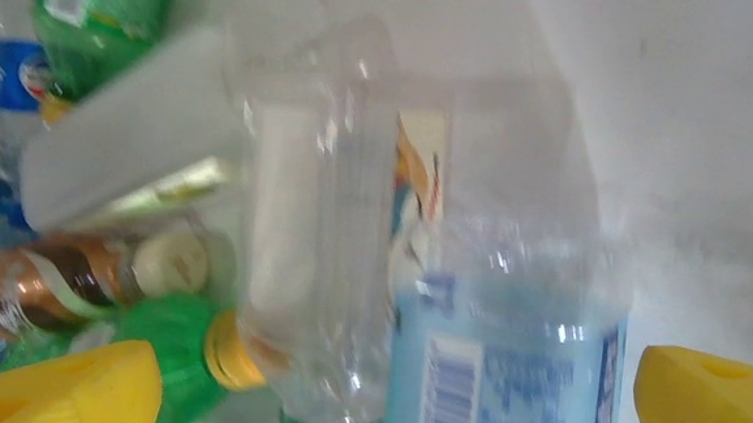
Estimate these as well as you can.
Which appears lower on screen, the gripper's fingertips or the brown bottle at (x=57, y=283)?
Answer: The gripper's fingertips are lower in the photo.
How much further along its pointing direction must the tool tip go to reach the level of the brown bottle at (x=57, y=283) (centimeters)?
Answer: The brown bottle at (x=57, y=283) is 13.3 cm ahead.
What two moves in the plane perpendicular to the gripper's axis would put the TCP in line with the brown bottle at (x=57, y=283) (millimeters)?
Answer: Go 167 mm left and 81 mm down.
